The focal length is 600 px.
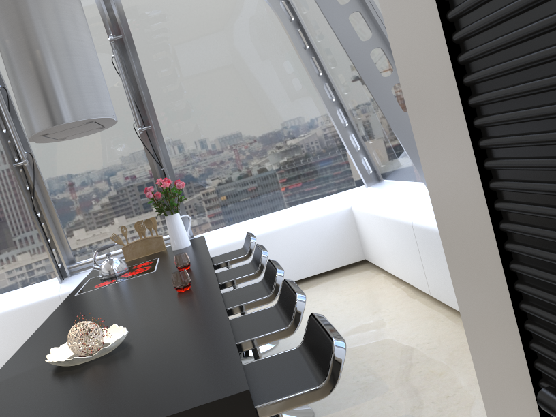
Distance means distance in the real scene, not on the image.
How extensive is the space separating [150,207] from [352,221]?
2.12 m

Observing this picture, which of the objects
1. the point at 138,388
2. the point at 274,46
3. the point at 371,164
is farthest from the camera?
the point at 371,164

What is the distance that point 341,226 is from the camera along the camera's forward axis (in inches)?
246

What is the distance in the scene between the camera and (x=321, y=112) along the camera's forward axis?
6405 mm

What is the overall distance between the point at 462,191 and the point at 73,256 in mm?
5889

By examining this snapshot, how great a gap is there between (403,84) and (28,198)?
211 inches

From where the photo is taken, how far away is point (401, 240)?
15.9 ft

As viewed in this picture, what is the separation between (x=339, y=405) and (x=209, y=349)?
1514mm

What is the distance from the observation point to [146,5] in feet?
18.2

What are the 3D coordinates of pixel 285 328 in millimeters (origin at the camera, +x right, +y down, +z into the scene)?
(28, 480, 2416)

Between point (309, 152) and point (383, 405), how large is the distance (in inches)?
147

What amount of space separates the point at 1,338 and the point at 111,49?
301 centimetres

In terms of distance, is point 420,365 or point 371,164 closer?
point 420,365

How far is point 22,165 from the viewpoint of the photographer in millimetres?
5870

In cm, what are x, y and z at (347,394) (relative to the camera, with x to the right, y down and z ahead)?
(39, 105, 341)

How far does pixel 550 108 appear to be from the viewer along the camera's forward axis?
27.0 inches

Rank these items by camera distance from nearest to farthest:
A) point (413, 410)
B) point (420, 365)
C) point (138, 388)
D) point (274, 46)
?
point (138, 388) → point (413, 410) → point (420, 365) → point (274, 46)

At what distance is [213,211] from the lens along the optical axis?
6506 mm

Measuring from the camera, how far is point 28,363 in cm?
253

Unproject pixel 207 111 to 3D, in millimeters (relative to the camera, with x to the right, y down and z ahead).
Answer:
(-719, -988, 6129)

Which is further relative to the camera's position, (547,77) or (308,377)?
(308,377)

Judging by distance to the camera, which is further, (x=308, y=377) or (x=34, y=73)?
(x=34, y=73)

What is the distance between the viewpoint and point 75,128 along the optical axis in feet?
13.4
